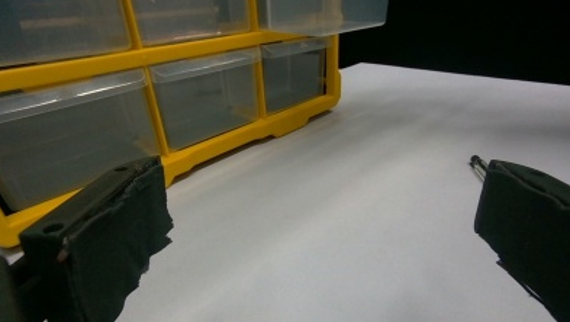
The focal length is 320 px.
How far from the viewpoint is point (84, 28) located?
22.2 centimetres

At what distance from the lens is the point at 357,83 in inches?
22.71

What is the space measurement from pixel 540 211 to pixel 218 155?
0.31 meters

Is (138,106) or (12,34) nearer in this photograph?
(12,34)

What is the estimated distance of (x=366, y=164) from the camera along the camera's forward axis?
310mm

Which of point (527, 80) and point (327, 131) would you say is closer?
point (327, 131)

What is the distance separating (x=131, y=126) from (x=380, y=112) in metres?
0.32

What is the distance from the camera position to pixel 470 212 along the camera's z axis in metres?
0.23

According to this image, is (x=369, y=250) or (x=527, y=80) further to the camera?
(x=527, y=80)

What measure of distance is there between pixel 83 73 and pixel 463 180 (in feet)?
1.03

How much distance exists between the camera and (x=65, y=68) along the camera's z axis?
0.708 feet

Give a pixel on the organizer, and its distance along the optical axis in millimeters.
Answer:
[202, 154], 313 millimeters

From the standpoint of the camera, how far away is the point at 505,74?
55.9cm

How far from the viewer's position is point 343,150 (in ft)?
1.12

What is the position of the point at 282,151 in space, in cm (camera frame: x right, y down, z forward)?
(-0.3, -1.0, 34.8)

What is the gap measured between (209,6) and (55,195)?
0.20m

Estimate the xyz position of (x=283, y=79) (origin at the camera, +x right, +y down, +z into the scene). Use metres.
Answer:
(-0.002, -0.098, 0.375)

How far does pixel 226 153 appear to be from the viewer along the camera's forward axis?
350mm
